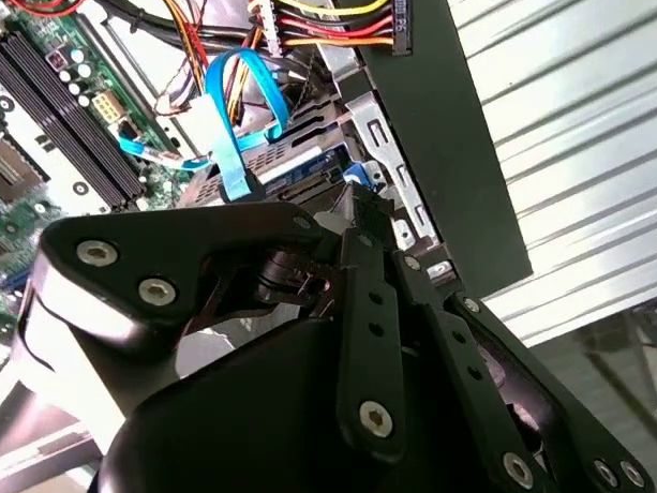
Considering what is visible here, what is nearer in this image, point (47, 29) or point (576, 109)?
point (47, 29)

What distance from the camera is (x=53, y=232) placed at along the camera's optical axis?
0.234 feet

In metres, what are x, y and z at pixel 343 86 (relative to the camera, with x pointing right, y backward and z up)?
(0.006, -0.168, 0.064)

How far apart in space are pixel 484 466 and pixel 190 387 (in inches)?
1.86

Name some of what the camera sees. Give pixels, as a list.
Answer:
- flat blue ribbon cable [243,107]

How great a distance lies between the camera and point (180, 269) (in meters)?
0.079

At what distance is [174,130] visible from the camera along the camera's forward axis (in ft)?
1.081

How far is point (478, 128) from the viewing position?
6.87 inches

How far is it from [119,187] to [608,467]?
350mm

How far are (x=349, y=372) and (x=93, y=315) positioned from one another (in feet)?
0.138

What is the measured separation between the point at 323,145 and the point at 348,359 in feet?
0.504

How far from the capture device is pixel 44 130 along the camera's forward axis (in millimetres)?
309

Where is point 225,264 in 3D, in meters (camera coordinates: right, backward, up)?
(-0.023, -0.097, -0.004)

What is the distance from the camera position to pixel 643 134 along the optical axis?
36.5 cm

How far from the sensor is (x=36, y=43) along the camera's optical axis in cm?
28.5

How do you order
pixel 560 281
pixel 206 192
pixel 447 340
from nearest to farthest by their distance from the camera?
pixel 447 340 < pixel 206 192 < pixel 560 281

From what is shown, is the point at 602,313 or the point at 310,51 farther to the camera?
the point at 602,313

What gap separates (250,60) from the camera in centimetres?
20.1
